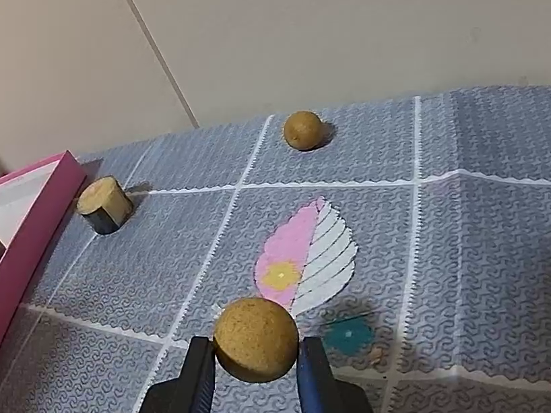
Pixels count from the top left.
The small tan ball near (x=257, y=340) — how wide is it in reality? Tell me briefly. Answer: Probably around 25 mm.
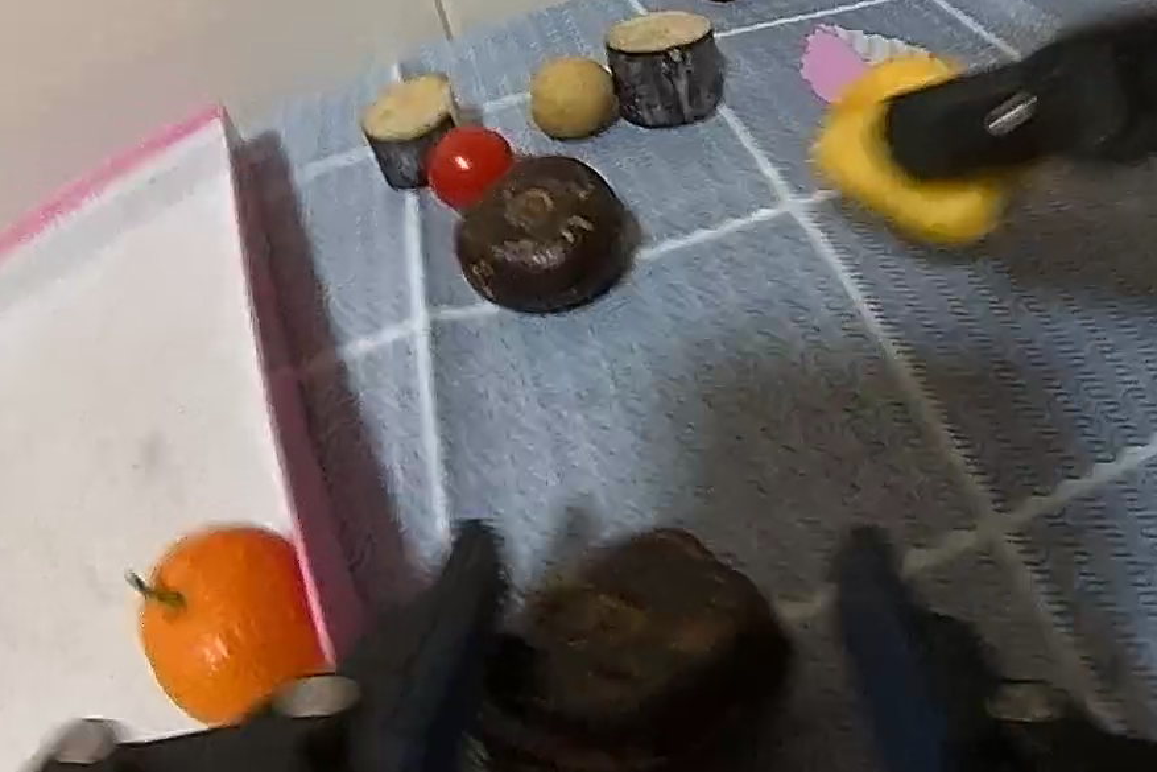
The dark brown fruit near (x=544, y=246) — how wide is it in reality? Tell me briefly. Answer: Probably around 41 mm.
